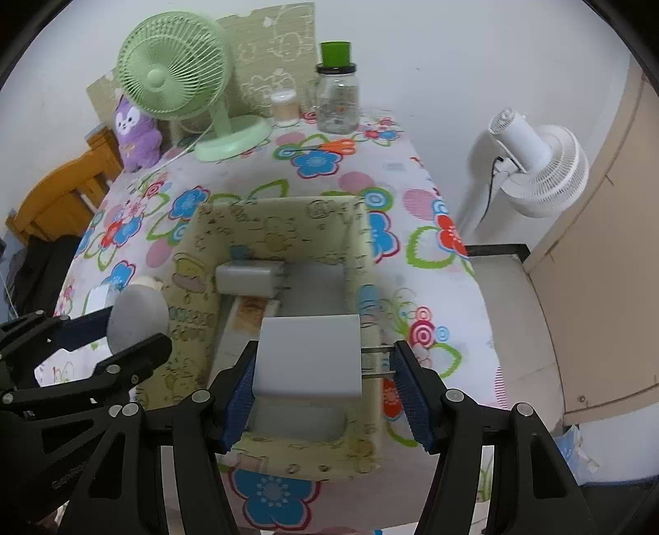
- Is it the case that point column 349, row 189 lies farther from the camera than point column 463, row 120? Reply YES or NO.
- NO
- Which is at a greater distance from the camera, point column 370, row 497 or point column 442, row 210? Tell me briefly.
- It would be point column 442, row 210.
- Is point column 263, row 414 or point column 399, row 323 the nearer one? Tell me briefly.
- The nearer one is point column 263, row 414.
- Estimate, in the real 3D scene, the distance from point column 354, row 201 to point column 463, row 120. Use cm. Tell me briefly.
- Approximately 61.5 cm.
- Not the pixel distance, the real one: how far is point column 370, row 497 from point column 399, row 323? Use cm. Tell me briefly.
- 17.7 cm
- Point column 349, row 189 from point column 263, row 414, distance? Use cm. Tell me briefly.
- About 30.6 cm, straight-line.
